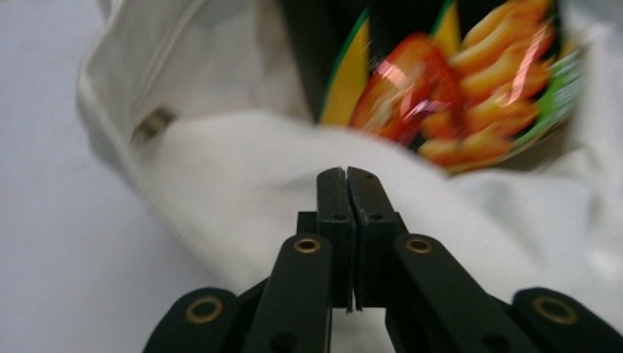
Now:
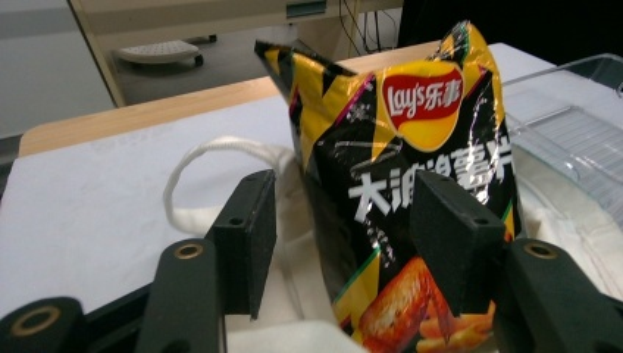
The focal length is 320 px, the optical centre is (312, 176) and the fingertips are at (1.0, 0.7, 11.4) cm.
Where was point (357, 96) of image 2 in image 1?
out of view
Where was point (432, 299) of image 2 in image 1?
[442, 85]
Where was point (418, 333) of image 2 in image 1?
[420, 131]
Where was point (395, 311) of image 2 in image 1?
[390, 102]
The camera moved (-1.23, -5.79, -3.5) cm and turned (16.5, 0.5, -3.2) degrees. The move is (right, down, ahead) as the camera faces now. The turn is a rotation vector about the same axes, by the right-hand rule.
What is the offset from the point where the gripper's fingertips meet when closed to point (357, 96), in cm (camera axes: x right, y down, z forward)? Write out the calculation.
Match in image 1: out of view, so can't triangulate
Depth by eye ≈ 15.7 cm
Right of the camera = (x - centre x) × depth / focal length = (357 - 312) × 15.7 / 320 = 2.2 cm
Down from the camera = (y - centre y) × depth / focal length = (96 - 176) × 15.7 / 320 = -3.9 cm
Offset = (right, down, depth) - fingertips = (2.2, -3.9, 15.7) - (1.0, 0.7, 11.4) = (1.2, -4.6, 4.3) cm
Would the fingertips close on that exact spot? no
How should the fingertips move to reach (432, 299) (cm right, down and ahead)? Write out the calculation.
Match in image 1: (442, 85)
Lens distortion: small
Corrected for the turn = (442, 85) rotated by (-16.5, -0.5, 3.2) degrees = (436, 187)
Disparity in y = 187 - 299 = -112 px
Pixels from centre = 187 - 176 = 11 px
Depth = (focal length × move down - pixels from centre × move ahead) / disparity = (320 × (-5.79) - 11 × (-3.5)) / (-112) = (-1852.8 - (-38.5)) / (-112) = -1814.3 / (-112) = 16.2 cm
Right of the camera = (x - centre x) × depth / focal length = (432 - 312) × 16.2 / 320 = 6.1 cm
Down from the camera = (y - centre y) × depth / focal length = (299 - 176) × 16.2 / 320 = 6.2 cm
Offset = (right, down, depth) - fingertips = (6.1, 6.2, 16.2) - (1.0, 0.7, 11.4) = (5.1, 5.5, 4.8) cm
Would the fingertips close on that exact spot? no
